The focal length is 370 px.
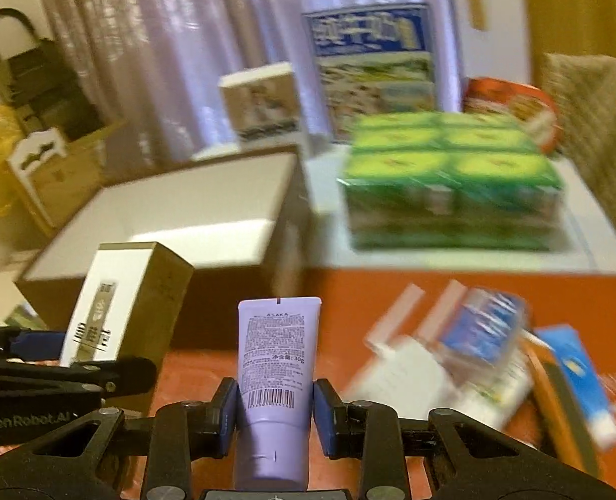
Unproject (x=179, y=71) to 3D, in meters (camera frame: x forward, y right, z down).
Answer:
(1.582, -0.590, -0.873)

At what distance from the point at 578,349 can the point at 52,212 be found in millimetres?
1628

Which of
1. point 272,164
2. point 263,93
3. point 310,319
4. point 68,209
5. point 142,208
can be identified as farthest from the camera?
point 68,209

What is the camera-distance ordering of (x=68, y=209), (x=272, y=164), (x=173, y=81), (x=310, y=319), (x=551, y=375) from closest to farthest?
(x=310, y=319) → (x=551, y=375) → (x=272, y=164) → (x=68, y=209) → (x=173, y=81)

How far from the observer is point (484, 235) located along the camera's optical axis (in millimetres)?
412

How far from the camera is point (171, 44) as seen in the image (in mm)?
1492

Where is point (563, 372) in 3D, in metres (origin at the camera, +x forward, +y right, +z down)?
(0.236, 0.206, 0.088)

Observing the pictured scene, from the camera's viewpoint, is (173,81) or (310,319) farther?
(173,81)

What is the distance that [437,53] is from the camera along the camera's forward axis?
0.571m

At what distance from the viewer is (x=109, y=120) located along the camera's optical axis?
1811 millimetres

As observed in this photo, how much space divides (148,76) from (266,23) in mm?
662

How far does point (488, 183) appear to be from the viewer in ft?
1.232

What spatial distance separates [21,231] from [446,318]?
177.7cm

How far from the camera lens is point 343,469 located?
255 mm

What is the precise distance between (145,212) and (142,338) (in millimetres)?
450

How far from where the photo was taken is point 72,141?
1630mm

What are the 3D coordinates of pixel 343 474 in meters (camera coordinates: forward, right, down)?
(0.252, 0.031, 0.171)

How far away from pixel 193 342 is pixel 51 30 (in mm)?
2141

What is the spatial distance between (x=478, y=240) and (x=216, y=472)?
376mm

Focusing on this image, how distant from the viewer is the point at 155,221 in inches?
23.29

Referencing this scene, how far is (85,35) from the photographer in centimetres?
147.0

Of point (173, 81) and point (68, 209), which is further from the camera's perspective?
point (173, 81)

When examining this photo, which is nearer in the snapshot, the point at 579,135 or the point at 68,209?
the point at 579,135
